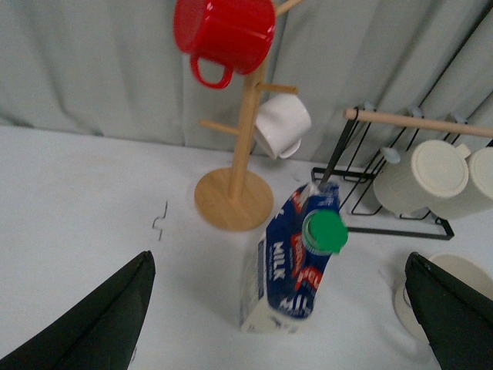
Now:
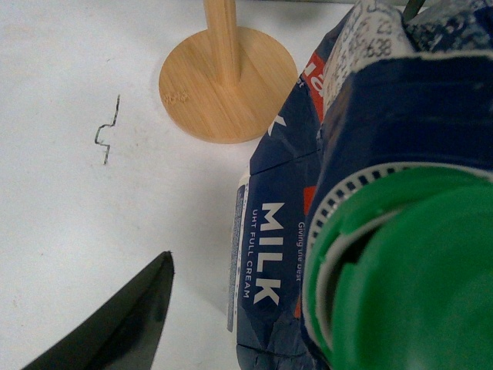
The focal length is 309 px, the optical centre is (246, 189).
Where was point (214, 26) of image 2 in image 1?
[236, 170]
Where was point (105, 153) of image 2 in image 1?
[159, 234]
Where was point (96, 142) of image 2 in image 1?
[153, 227]
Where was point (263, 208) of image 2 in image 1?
[274, 245]
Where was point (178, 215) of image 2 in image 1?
[207, 271]
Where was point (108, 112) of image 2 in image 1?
[160, 210]
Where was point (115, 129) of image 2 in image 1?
[165, 220]
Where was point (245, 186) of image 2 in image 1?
[263, 239]
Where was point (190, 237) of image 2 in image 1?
[215, 284]
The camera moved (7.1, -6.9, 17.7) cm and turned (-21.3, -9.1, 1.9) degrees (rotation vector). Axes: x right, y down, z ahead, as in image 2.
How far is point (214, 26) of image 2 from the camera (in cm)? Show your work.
Same point in image 1: (236, 170)
Lens distortion: small
Without the rotation = (236, 170) rotated by (21.3, 9.1, -1.9) degrees = (285, 45)
Parallax in x = 285 - 214 = 71 px
Pixels from centre = 285 - 246 = 39 px
Depth = (focal length * move right - pixels from centre * move ahead) / parallax = (309 * 7.1 - 39 * 17.7) / 71 = (2193.9 - 690.3) / 71 = 1503.6 / 71 = 21.2 cm
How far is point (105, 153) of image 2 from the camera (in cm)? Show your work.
Same point in image 1: (159, 234)
Lens distortion: small
Without the rotation = (159, 234) rotated by (21.3, 9.1, -1.9) degrees = (209, 120)
Parallax in x = 209 - 105 = 104 px
Pixels from centre = 209 - 246 = -37 px
Depth = (focal length * move right - pixels from centre * move ahead) / parallax = (309 * 7.1 - (-37) * 17.7) / 104 = (2193.9 - (-654.9)) / 104 = 2848.8 / 104 = 27.4 cm
